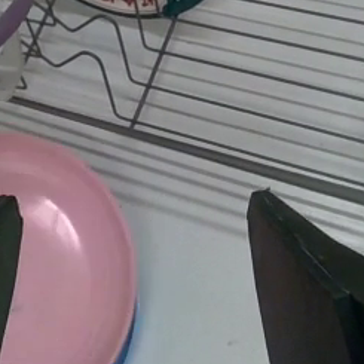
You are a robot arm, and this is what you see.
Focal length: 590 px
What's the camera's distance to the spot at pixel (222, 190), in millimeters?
431 millimeters from the camera.
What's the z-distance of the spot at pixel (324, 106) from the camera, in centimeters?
It's roughly 43.5 centimeters from the lens.
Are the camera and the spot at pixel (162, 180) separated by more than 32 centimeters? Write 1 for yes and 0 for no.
1
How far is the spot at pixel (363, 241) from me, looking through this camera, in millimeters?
The spot at pixel (363, 241) sits about 406 millimeters away.
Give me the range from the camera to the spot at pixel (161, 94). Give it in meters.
Somewhere near 0.459 meters.
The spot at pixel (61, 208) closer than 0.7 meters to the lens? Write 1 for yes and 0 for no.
1
